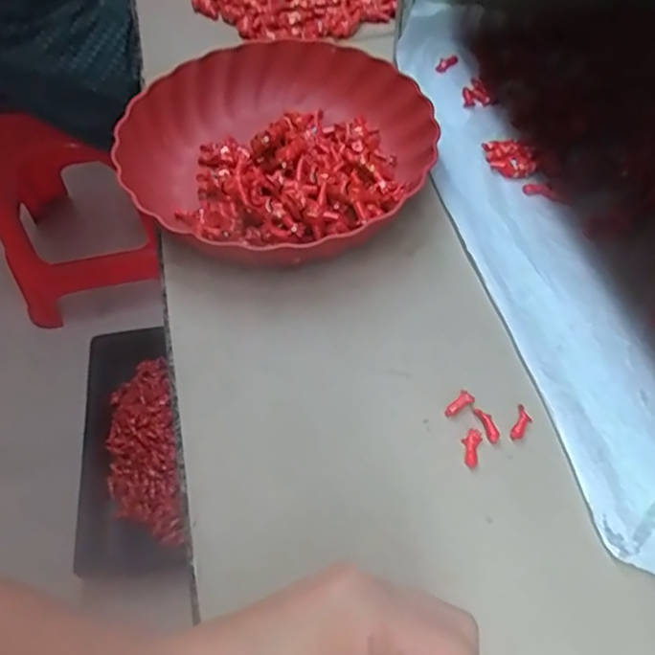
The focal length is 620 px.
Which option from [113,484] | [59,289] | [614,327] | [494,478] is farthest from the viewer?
[59,289]

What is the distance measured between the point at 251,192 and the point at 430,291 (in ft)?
0.48

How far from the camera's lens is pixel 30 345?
1.35 m

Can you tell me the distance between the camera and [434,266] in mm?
449

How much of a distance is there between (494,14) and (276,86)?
0.20m

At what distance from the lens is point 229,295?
430 mm

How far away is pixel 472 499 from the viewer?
35.7 cm

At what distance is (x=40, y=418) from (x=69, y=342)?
0.20 meters

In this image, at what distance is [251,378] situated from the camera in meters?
0.40

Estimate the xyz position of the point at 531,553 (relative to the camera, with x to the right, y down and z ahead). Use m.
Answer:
(0.112, 0.124, 0.338)

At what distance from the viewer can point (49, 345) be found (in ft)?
4.41

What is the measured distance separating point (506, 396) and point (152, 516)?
0.84m

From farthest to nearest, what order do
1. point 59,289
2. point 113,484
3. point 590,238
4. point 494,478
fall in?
point 59,289 → point 113,484 → point 590,238 → point 494,478

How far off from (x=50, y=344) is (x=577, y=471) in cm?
123.5

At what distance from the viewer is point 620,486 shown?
34.8cm

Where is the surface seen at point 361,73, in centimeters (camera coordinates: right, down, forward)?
(2.9, -21.9, 53.2)

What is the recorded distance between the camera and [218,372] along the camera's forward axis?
1.333 ft

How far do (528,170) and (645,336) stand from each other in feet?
0.51

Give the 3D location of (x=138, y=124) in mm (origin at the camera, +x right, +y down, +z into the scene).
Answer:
(-151, -163, 494)

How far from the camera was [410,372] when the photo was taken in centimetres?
40.2

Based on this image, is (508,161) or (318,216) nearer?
(318,216)

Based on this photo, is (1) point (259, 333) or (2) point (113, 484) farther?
(2) point (113, 484)

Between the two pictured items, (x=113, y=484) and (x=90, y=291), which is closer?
(x=113, y=484)
